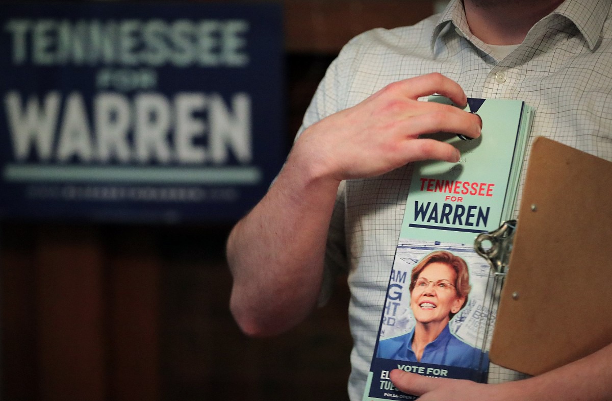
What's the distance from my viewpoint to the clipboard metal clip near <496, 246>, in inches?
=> The clipboard metal clip near <496, 246> is at a depth of 34.9 in.
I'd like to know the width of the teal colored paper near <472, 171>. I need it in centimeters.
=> Side to side, the width of the teal colored paper near <472, 171> is about 9.3 cm.
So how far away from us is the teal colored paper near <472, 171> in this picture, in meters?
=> The camera sees the teal colored paper near <472, 171> at a depth of 0.910 m.
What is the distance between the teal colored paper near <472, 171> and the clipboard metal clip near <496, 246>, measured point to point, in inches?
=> The distance of the teal colored paper near <472, 171> from the clipboard metal clip near <496, 246> is about 2.9 in.
